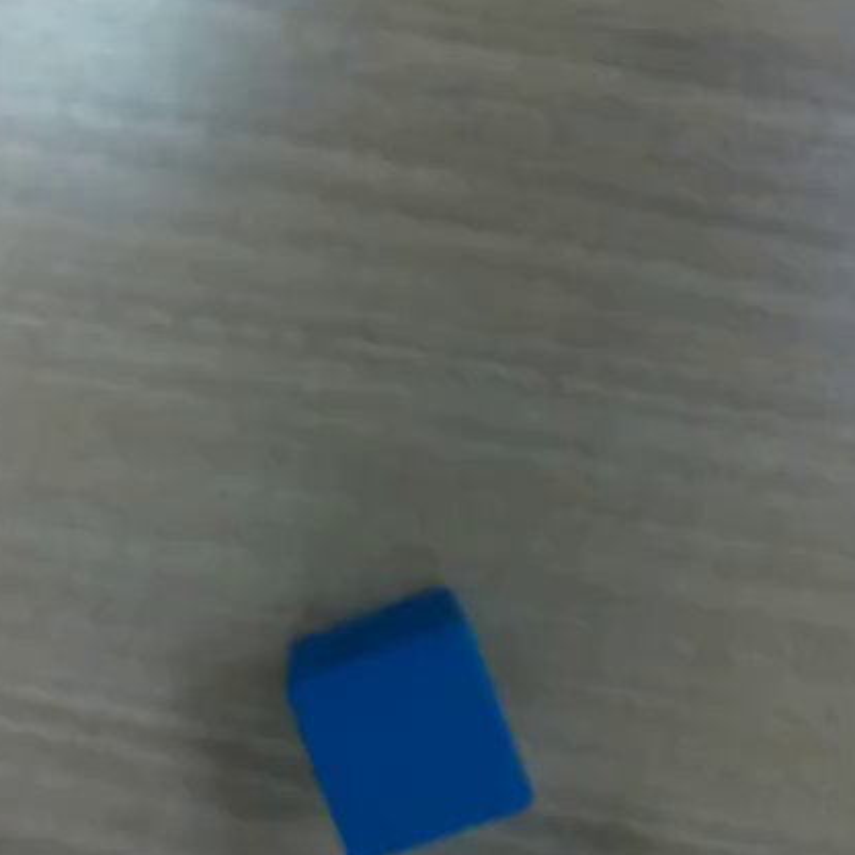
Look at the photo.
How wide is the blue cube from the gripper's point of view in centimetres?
2.5 cm

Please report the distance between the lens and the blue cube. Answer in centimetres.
16.0 cm

